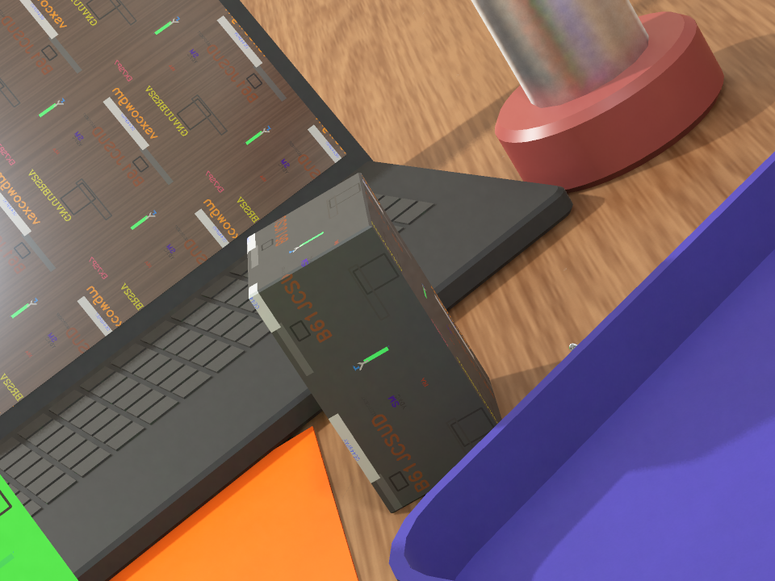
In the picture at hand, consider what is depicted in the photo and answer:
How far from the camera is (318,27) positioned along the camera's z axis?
148.2 cm

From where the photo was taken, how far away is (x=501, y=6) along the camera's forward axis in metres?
0.918

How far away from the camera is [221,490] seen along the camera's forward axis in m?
0.859

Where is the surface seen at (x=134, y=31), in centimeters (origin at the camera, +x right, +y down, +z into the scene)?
(-13.2, -13.5, 109.4)

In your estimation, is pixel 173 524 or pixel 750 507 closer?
pixel 750 507

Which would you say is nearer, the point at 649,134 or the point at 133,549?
the point at 133,549

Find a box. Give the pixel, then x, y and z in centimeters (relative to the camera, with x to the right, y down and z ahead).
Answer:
[370, 340], at (-0.6, 1.7, 73.6)

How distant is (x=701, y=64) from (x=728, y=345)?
237 mm

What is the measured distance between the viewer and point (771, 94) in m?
0.910

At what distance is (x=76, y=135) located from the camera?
1.075m

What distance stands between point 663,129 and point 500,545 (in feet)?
0.931

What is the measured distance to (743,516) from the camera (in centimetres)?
62.4

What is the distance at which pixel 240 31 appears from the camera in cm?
110.3

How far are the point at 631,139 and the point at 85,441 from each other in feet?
0.929

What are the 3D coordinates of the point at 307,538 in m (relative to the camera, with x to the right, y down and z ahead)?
(-0.030, 0.092, 0.778)

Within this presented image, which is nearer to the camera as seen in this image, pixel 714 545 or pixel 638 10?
pixel 714 545

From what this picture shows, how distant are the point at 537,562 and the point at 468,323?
8.60 inches

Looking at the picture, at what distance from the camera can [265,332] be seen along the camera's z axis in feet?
3.132
